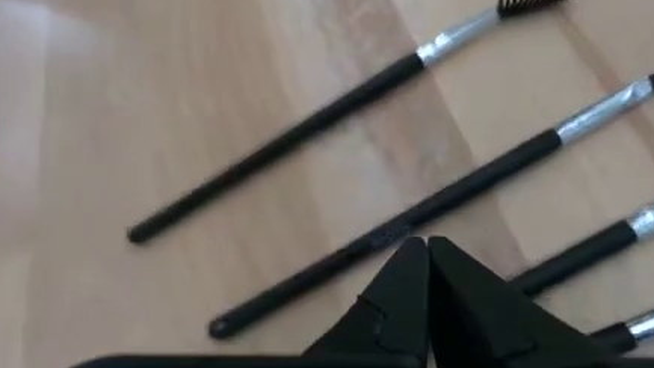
Question: How far off is the spot at pixel column 65, row 33 from whoever took this picture?
A: 333 mm
B: 218 mm
Answer: B

Question: what is distance between the spot at pixel column 352, row 198 and the spot at pixel column 65, row 33
A: 83 mm
B: 159 mm
Answer: B

Question: How far is the spot at pixel column 213, row 294 from me, looking through this camera?
A: 87 mm
B: 138 mm
Answer: B

Question: Please determine how far apart the spot at pixel column 197, row 100 and the spot at pixel column 373, row 264 are.
A: 90 mm
B: 161 mm
C: 287 mm
Answer: A

